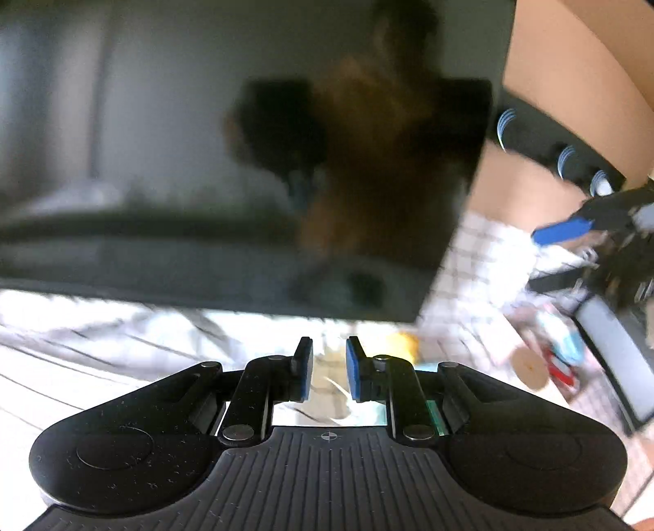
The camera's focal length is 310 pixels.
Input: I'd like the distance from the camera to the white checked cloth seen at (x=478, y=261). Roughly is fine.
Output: 46 centimeters
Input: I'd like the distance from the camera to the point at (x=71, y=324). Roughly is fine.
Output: 26 centimeters
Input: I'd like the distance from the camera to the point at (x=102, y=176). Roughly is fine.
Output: 19 centimeters
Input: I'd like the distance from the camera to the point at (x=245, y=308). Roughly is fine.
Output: 30 centimeters
